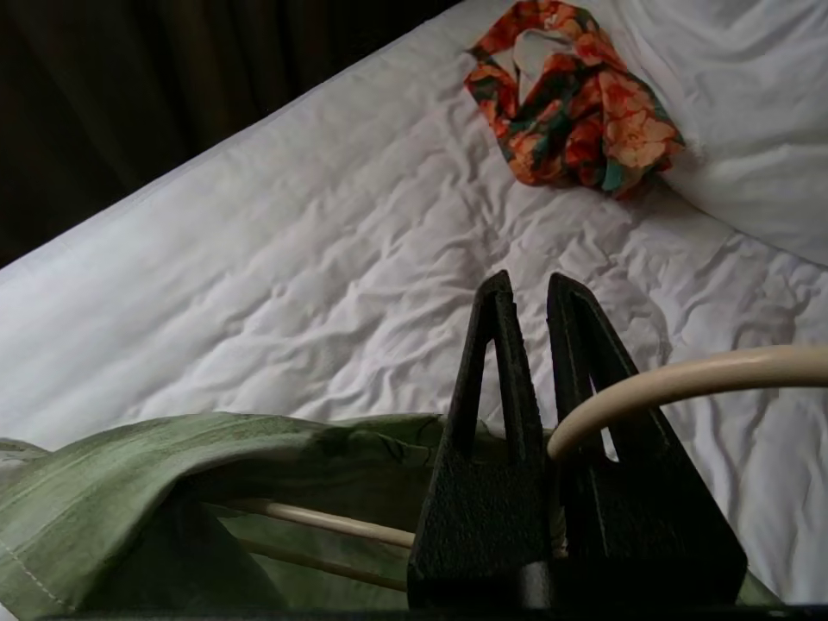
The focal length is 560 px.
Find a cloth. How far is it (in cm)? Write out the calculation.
Pixel: (586, 132)
Edge pixels: (500, 145), (623, 65)
Apparent size = √((623 − 500)² + (145 − 65)²) = 147 px
Physical size ≈ 21.6 cm
Distance = focal length × physical size / apparent size = 560 × 21.6 / 147 = 82.3 cm
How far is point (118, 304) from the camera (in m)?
0.631
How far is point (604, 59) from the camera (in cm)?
82.1
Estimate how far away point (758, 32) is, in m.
0.712
